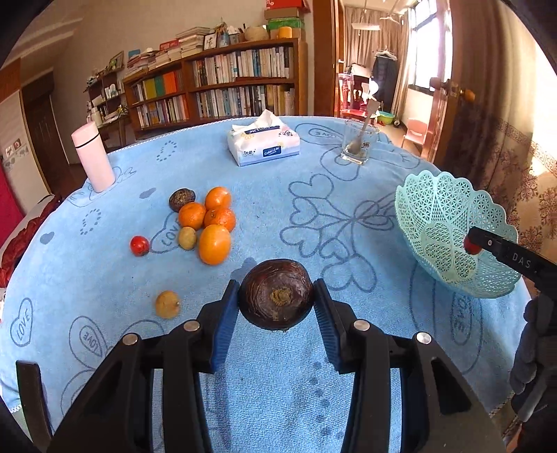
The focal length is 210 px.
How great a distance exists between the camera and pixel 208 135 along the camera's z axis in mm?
458

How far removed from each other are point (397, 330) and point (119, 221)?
1.329ft

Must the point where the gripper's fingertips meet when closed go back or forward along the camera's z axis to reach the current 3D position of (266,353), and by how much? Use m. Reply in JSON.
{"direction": "forward", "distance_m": 0.033}

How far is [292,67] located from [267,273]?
131.4 centimetres

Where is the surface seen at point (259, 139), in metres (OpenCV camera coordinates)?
(-0.031, -0.163, 0.365)

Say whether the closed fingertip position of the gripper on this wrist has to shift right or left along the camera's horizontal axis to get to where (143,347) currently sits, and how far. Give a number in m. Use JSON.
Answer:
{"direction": "left", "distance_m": 0.050}

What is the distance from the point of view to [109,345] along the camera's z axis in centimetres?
15.0

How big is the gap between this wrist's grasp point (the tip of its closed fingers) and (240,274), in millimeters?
100

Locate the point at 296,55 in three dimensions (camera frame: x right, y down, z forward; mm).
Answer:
(109, -940, 872)

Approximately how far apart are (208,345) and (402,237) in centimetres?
26.8

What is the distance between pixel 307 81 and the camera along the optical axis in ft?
3.653

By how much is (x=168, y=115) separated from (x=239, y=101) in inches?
27.73

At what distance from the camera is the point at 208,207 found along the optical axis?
0.891ft

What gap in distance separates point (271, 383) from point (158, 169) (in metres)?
0.431

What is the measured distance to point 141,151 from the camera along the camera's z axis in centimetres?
44.2

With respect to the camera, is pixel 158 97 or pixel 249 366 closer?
pixel 249 366

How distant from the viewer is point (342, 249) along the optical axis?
0.240 meters

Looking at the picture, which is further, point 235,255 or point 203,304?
point 235,255

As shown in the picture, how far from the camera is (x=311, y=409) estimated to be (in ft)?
0.401

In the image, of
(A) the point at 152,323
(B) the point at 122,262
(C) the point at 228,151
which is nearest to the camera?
(A) the point at 152,323

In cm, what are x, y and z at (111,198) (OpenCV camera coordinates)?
(-32.1, -6.2, 32.4)

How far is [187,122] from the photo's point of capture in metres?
1.420

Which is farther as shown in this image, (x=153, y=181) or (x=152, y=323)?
(x=153, y=181)

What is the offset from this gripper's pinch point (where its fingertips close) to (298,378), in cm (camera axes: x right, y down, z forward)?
(1.8, 8.8, 1.5)

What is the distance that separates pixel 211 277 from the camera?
0.219 m

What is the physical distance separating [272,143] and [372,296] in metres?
0.304

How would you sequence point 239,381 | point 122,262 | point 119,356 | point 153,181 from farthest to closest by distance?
point 153,181, point 122,262, point 239,381, point 119,356
